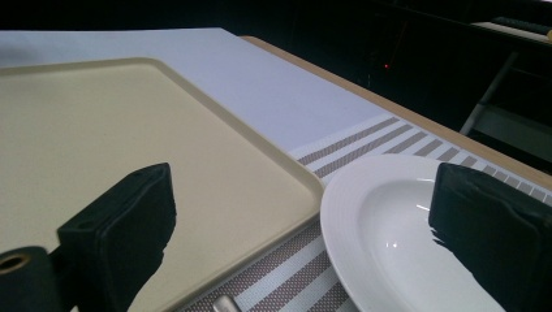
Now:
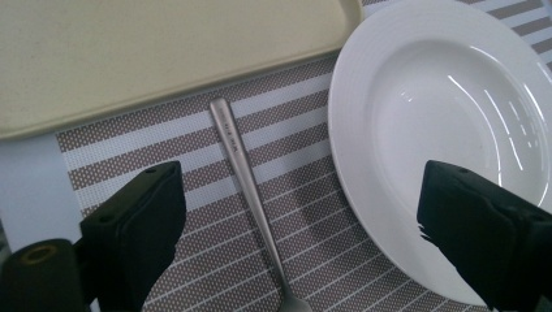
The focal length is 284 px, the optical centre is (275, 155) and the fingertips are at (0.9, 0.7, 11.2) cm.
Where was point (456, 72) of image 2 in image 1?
[419, 200]
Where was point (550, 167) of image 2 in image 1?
out of view
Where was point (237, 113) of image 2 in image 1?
[244, 307]
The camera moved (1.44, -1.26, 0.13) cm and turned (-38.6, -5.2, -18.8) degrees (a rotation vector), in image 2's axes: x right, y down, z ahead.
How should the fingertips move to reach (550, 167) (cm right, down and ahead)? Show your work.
In image 1: out of view, so can't triangulate
Estimated depth ≈ 20.7 cm
Right of the camera ≈ 20.2 cm
Down from the camera ≈ 0.8 cm
Offset = (right, down, depth) - fingertips = (20.2, 0.8, 20.7) - (0.9, 0.7, 11.2) = (19.3, 0.1, 9.5) cm
Between the fingers? no
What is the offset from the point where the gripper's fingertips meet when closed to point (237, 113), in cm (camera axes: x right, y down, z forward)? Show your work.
In image 1: (244, 307)
Lens distortion: small
Without the rotation = (244, 307) rotated by (38.6, 5.2, 18.8) degrees = (260, 93)
Parallax in x = 260 - 237 = 23 px
Pixels from centre = 260 - 275 = -15 px
Depth = (focal length × move right - pixels from centre × move ahead) / parallax = (284 × 1.44 - (-15) × 0.13) / 23 = (408.96 - (-1.95)) / 23 = 410.91 / 23 = 17.9 cm
Right of the camera = (x - centre x) × depth / focal length = (237 - 275) × 17.9 / 284 = -2.4 cm
Down from the camera = (y - centre y) × depth / focal length = (113 - 155) × 17.9 / 284 = -2.6 cm
Offset = (right, down, depth) - fingertips = (-2.4, -2.6, 17.9) - (0.9, 0.7, 11.2) = (-3.3, -3.3, 6.7) cm
Between the fingers? no
